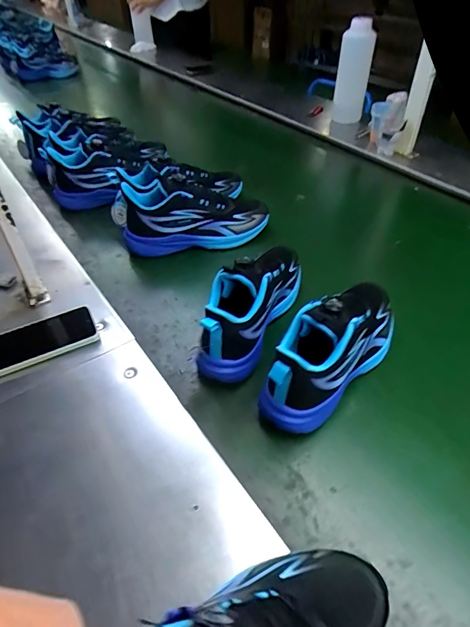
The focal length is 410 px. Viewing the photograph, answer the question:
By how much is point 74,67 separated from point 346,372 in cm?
169.7

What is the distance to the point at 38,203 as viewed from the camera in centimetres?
93.3

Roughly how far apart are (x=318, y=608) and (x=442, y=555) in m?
0.178

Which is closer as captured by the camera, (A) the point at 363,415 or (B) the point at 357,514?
(B) the point at 357,514

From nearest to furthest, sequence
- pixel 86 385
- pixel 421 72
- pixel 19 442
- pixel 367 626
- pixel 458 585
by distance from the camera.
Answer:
1. pixel 367 626
2. pixel 458 585
3. pixel 19 442
4. pixel 86 385
5. pixel 421 72

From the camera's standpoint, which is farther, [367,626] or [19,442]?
[19,442]

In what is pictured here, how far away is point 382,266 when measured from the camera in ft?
3.626

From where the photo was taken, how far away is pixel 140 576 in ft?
1.237

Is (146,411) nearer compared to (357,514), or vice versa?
(357,514)

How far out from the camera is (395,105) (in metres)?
1.120

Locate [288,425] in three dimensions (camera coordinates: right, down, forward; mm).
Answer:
(62, 129, 473)

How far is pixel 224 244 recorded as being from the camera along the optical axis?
779 millimetres

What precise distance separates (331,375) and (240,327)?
12.2 cm

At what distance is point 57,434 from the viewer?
0.486 m

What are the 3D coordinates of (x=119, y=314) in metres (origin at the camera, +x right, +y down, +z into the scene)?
(-0.186, 0.002, 0.660)

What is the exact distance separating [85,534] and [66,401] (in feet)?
0.570

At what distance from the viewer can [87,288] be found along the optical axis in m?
0.668

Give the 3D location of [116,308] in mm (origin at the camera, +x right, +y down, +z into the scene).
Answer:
(-193, -7, 668)

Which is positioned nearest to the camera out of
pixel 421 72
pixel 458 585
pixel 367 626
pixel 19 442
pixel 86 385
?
pixel 367 626

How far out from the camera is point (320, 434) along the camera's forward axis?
50.1 centimetres

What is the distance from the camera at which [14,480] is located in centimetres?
44.3

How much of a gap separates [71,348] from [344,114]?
108.5 cm

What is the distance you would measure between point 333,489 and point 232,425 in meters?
0.142
